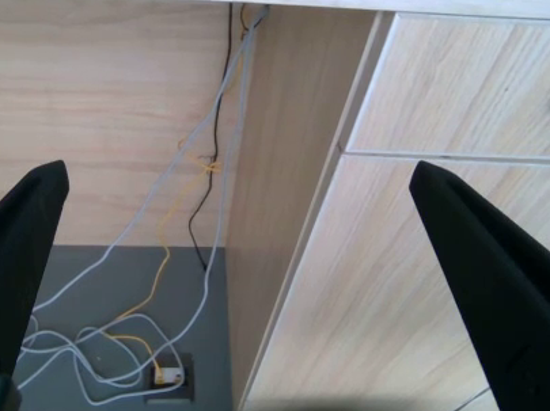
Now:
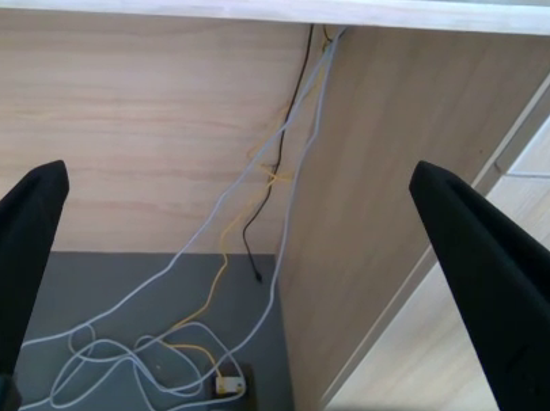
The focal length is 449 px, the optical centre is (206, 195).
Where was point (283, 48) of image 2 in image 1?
[206, 37]
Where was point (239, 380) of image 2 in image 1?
[178, 371]
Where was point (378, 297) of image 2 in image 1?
[275, 283]
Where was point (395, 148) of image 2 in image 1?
[286, 133]
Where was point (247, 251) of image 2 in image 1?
[194, 244]
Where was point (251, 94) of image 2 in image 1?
[180, 85]
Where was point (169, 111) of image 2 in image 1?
[100, 102]
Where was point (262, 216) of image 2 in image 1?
[206, 208]
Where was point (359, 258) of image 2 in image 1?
[266, 245]
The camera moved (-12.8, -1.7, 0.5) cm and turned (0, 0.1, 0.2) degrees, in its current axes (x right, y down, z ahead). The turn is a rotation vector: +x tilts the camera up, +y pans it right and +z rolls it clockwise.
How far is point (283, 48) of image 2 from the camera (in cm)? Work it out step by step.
In image 1: (206, 37)
Lens distortion: small
Corrected for the turn = (206, 37) rotated by (0, -0.1, -0.2) degrees = (205, 37)
Parallax in x = 205 - 283 = -78 px
Pixels from centre = 205 - 206 = -1 px
Depth = (focal length × move right - pixels from centre × move ahead) / parallax = (449 × (-12.8) - (-1) × 0.5) / (-78) = (-5747.2 - (-0.5)) / (-78) = -5746.7 / (-78) = 73.7 cm
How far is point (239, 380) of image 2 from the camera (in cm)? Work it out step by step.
In image 1: (178, 371)
Lens distortion: small
Corrected for the turn = (178, 371) rotated by (0, -0.1, -0.2) degrees = (178, 371)
Parallax in x = 178 - 239 = -61 px
Pixels from centre = 178 - 206 = -28 px
Depth = (focal length × move right - pixels from centre × move ahead) / parallax = (449 × (-12.8) - (-28) × 0.5) / (-61) = (-5747.2 - (-14)) / (-61) = -5733.2 / (-61) = 94.0 cm
